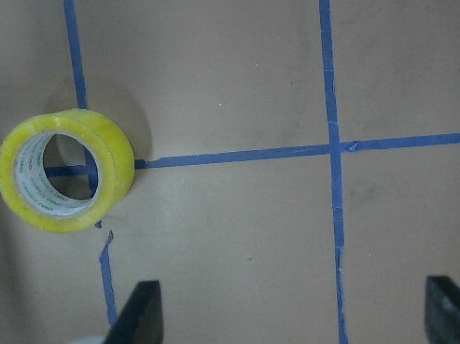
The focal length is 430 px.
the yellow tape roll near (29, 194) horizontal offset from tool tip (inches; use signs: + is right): -9.0
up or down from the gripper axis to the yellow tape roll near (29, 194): down
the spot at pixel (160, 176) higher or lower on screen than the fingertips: higher
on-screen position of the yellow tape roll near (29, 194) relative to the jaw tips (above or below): above
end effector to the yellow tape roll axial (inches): 9.8
